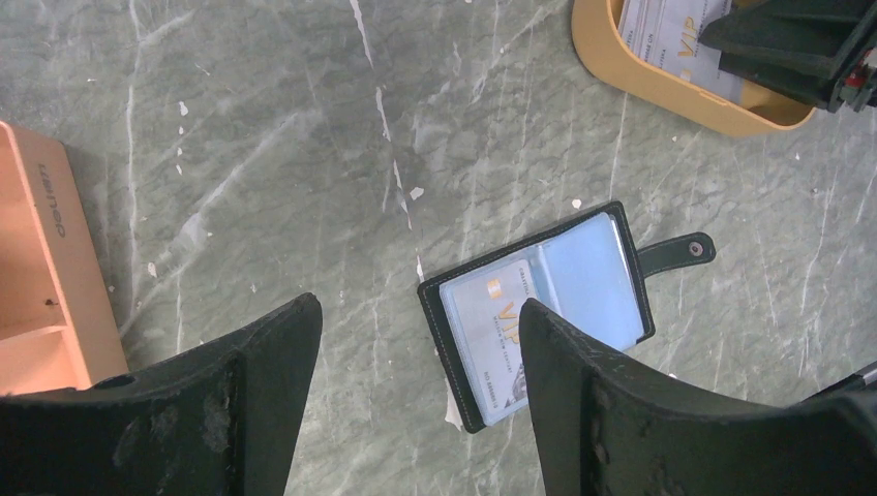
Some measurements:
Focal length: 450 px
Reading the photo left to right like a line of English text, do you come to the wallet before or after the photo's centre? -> After.
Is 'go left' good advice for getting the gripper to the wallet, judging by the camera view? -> No.
